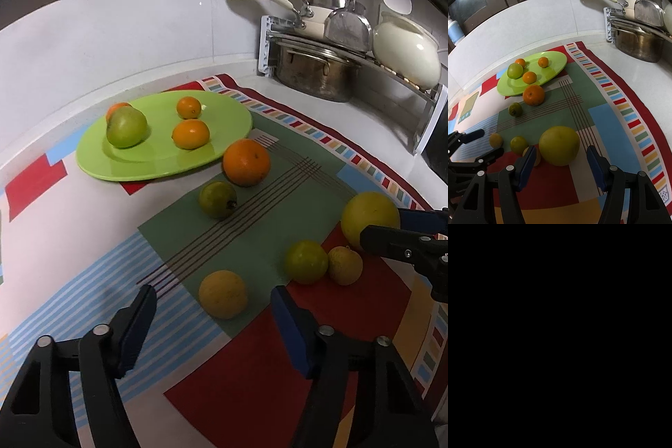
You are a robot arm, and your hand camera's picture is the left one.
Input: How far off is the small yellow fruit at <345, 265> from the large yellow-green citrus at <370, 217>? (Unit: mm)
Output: 40 millimetres
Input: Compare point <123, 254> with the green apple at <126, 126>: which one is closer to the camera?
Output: Point <123, 254>
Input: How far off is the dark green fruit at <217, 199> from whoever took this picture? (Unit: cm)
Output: 15.0 centimetres
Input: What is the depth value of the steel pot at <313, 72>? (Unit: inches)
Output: 12.5 inches
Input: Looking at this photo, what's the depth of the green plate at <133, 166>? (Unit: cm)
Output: 18.7 centimetres
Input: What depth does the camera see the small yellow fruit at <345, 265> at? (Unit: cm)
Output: 12.1 centimetres
